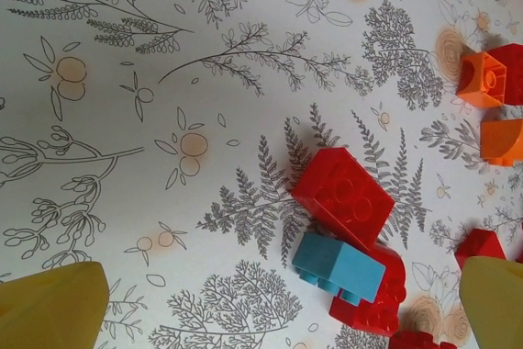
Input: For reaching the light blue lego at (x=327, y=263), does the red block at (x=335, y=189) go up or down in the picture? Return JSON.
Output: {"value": "down"}
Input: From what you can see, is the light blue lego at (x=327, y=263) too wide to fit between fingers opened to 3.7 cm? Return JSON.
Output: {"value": false}
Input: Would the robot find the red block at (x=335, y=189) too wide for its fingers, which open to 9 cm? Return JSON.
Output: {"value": false}
